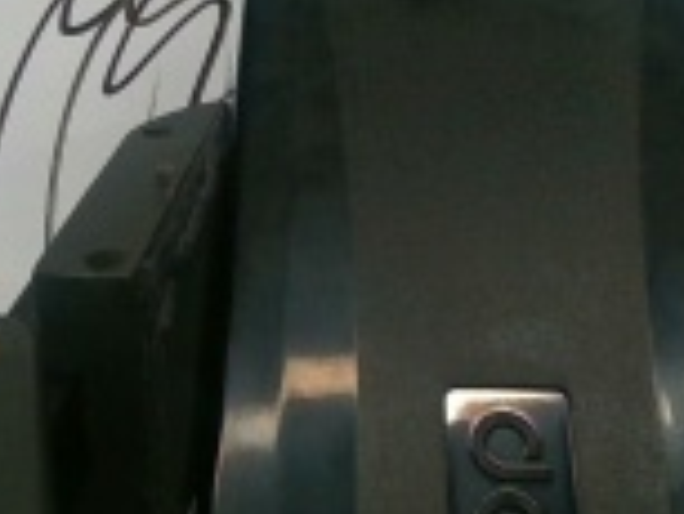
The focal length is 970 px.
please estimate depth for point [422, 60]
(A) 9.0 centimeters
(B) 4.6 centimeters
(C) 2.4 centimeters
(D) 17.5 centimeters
A
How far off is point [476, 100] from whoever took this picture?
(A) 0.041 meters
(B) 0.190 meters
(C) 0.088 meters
C
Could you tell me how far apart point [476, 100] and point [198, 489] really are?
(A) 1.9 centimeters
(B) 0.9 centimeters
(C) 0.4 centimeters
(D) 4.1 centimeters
D
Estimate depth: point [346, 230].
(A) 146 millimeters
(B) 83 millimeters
B
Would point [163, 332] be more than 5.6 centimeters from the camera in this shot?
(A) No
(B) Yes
B
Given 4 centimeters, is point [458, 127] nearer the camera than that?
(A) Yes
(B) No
B
